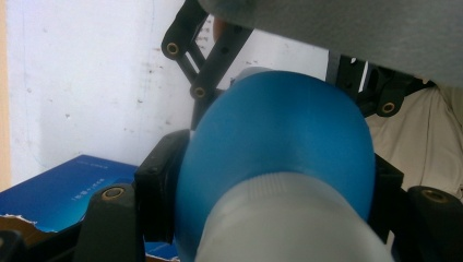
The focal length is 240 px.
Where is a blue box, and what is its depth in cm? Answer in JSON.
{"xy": [59, 186], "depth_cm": 28.1}
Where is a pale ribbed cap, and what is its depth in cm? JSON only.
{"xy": [284, 218], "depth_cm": 4.7}
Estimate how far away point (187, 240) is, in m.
0.074
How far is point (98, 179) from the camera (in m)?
0.316
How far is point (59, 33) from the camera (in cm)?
33.1
